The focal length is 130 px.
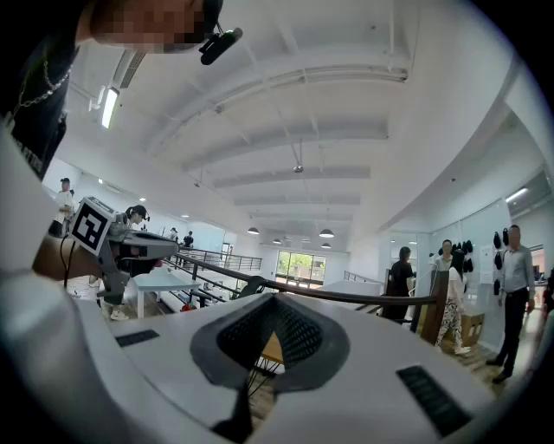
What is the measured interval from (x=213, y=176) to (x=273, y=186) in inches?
89.56

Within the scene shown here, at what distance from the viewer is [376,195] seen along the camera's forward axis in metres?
2.61

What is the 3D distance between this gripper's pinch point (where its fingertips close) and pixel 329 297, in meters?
1.25

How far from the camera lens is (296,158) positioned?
2216 millimetres

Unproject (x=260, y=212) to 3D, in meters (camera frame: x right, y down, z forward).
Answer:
(-0.755, -0.733, 6.329)

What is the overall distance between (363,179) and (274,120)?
9.560 feet

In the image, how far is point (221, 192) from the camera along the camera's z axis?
5395 millimetres

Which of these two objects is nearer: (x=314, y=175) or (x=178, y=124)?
(x=178, y=124)

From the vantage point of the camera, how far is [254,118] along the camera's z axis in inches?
82.26

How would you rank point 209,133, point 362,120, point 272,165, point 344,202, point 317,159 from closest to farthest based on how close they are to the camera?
point 362,120 < point 209,133 < point 317,159 < point 272,165 < point 344,202

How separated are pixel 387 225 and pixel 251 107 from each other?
11.501 ft

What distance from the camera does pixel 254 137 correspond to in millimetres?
2564

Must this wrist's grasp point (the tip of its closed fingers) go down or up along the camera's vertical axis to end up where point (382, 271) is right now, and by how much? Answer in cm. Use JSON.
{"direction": "down", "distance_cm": 110.9}

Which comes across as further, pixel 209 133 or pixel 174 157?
pixel 174 157

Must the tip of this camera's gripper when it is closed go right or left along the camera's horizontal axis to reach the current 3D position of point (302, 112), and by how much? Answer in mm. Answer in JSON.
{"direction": "right", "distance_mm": 469}

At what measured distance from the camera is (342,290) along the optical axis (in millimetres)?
2274

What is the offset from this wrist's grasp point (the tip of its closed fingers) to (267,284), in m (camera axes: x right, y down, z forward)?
(-0.082, 0.550, 1.198)

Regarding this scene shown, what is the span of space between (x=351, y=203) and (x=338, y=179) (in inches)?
53.71

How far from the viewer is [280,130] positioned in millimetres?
2328

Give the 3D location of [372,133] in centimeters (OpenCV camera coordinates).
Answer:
(178.2, -172.5, 180.3)

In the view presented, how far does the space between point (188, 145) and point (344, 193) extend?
16.689 feet

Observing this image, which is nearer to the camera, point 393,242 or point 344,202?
point 393,242

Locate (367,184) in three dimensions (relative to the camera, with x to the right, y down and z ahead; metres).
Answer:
(2.678, -1.261, 3.310)

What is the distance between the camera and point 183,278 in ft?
5.02

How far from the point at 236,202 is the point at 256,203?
1.02m

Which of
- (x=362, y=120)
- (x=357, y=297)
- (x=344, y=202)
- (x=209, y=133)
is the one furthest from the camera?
(x=344, y=202)

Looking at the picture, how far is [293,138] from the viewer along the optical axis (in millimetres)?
2388
